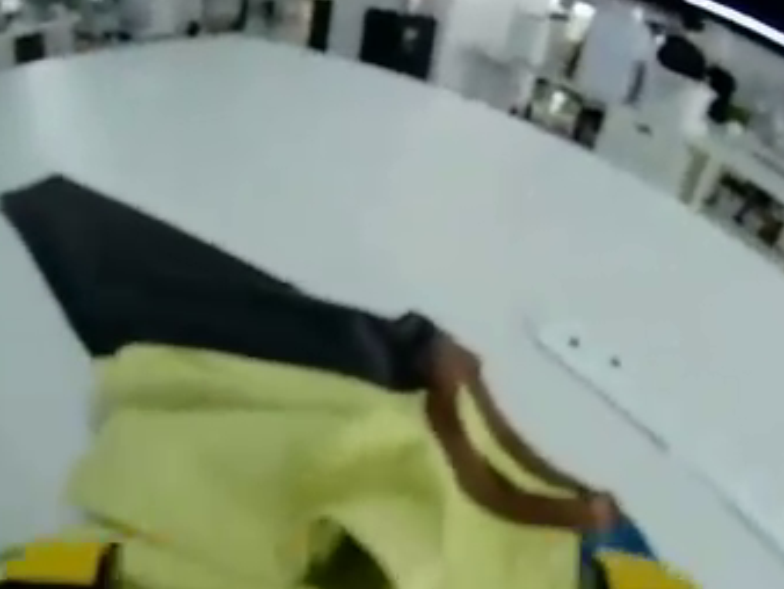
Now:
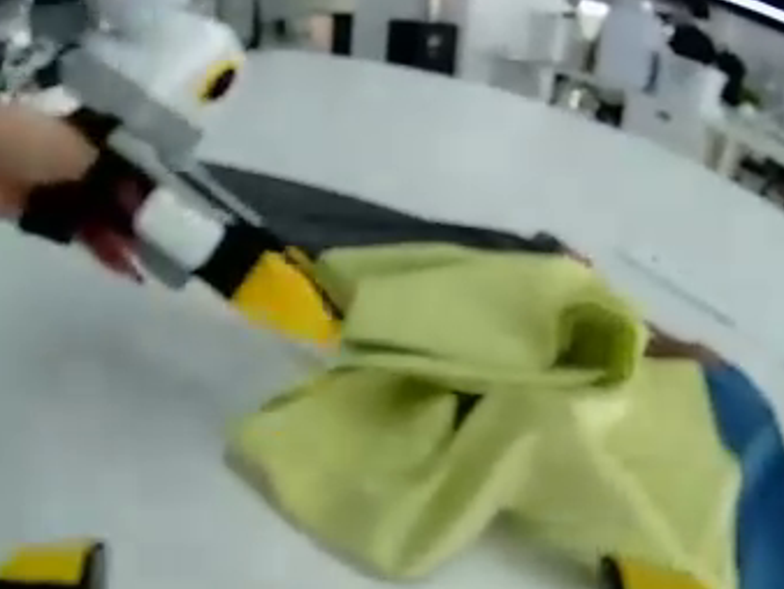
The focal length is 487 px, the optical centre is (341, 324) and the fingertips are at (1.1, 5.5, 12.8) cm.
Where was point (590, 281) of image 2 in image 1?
[383, 458]
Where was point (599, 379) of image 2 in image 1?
out of view
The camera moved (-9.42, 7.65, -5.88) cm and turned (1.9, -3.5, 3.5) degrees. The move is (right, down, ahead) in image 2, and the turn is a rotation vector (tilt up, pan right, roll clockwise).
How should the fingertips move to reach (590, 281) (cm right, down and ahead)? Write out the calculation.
In image 1: (383, 458)
Lens distortion: significant, but it mostly cancels in the depth
With the camera's turn undone = (383, 458) rotated by (-1.9, 3.5, -3.5) degrees = (422, 473)
Parallax in y = 473 − 281 = 192 px
Pixels from centre = 473 − 324 = 149 px
Depth = (focal length × move down − pixels from centre × move ahead) / parallax = (487 × 7.65 − 149 × (-5.88)) / 192 = (3725.55 − (-876.12)) / 192 = 4601.67 / 192 = 24.0 cm
Right of the camera ≈ 13.5 cm
Down from the camera ≈ -2.3 cm
From the fingertips = (right, down, depth) − fingertips = (13.5, -2.3, 24.0) − (1.1, 5.5, 12.8) = (12.4, -7.8, 11.2) cm
Is that point where the fingertips would close? no
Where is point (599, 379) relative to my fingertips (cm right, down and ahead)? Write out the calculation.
In image 1: out of view, so can't triangulate
Estimated depth ≈ 18.7 cm
Right of the camera ≈ 11.0 cm
Down from the camera ≈ 2.3 cm
From the fingertips = (right, down, depth) − fingertips = (11.0, 2.3, 18.7) − (1.1, 5.5, 12.8) = (9.9, -3.2, 5.9) cm
Is that point where the fingertips would close? no
